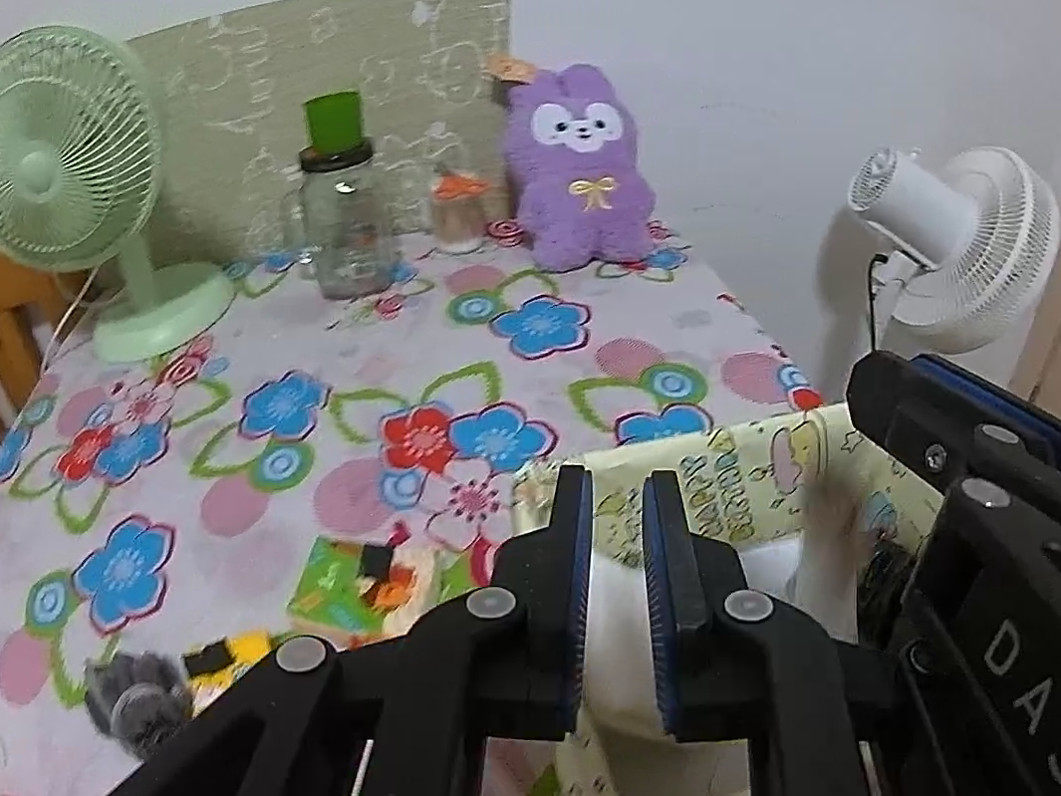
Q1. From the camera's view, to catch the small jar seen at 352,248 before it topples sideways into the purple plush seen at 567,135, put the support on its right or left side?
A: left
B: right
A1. B

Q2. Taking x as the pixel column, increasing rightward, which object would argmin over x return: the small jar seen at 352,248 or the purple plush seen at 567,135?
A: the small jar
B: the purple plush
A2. A

